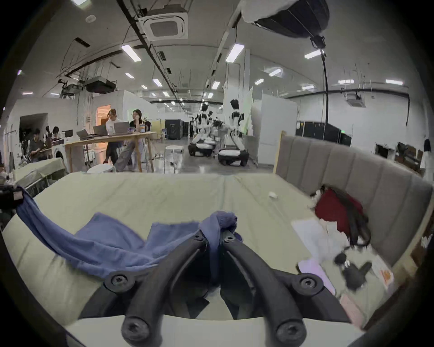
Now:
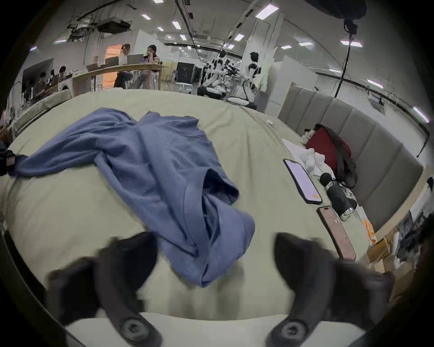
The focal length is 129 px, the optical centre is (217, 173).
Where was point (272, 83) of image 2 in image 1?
[257, 125]
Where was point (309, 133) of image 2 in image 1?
[316, 197]
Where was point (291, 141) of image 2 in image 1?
[299, 216]
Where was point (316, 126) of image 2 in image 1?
[322, 187]
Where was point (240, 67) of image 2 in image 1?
[223, 116]
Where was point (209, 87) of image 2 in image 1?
[199, 143]
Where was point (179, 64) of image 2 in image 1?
[166, 121]
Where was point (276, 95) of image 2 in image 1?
[265, 137]
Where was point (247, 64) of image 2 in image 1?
[229, 114]
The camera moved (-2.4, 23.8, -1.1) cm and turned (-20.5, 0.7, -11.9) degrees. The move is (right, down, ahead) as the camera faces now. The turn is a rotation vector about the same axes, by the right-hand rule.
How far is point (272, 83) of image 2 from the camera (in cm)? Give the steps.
Same point in image 1: (257, 125)
Lens distortion: too large to triangulate
Depth by eye ≈ 242.1 cm
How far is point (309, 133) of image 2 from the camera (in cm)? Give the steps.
Same point in image 1: (316, 197)
Lens distortion: too large to triangulate
Depth by eye ≈ 54.7 cm
